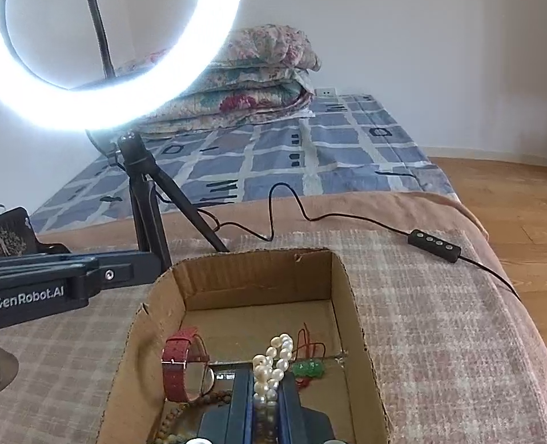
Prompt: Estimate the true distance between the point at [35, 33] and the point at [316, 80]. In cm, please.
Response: 114.1 cm.

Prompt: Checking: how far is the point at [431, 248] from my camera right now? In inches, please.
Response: 15.7 in.

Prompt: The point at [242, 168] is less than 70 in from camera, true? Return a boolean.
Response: True

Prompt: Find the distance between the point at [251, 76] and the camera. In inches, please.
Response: 40.5 in.

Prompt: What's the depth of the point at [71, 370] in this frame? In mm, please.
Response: 301 mm.

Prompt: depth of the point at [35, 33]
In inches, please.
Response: 31.0 in.

